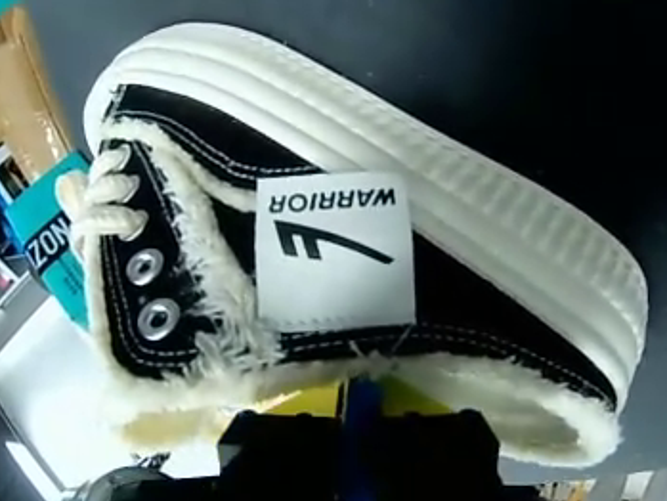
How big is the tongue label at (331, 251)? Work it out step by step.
Real size: about 3.6 cm
Endpoints: (257, 255), (412, 247)
Size in pixels = sqrt((412 - 257)^2 + (255 - 247)^2) = 155 px
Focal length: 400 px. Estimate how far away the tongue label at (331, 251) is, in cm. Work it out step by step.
Depth = focal length * real size / size in pixels = 400 * 3.6 / 155 = 9.3 cm
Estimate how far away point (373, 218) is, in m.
0.094
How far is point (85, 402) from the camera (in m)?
2.606
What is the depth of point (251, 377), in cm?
7.8
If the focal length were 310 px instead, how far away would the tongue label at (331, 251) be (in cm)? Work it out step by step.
Depth = focal length * real size / size in pixels = 310 * 3.6 / 155 = 7.2 cm
